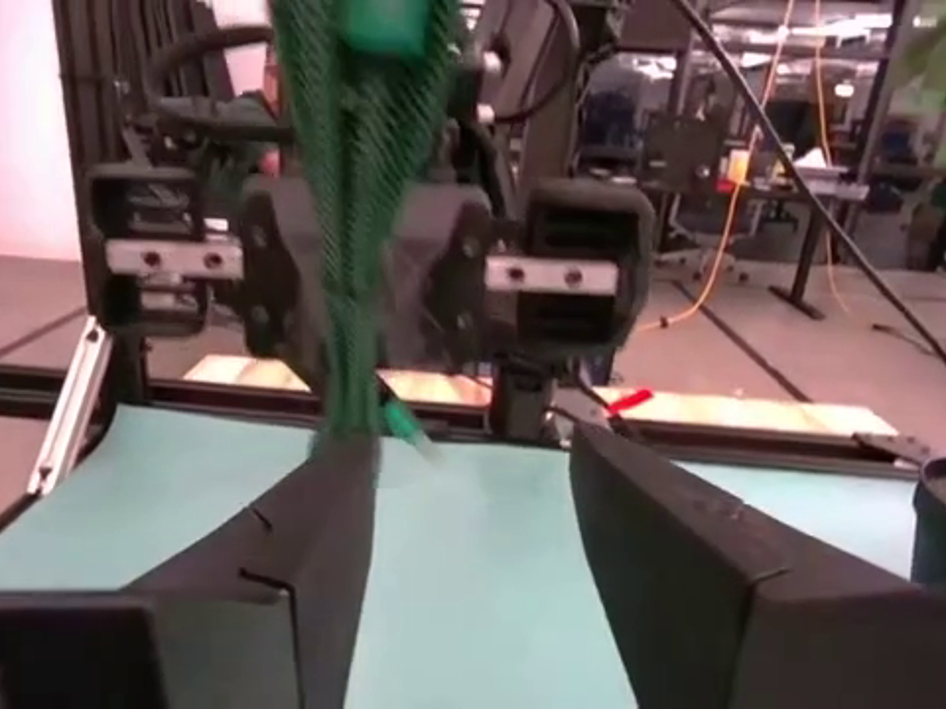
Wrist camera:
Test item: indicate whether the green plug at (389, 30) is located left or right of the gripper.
left
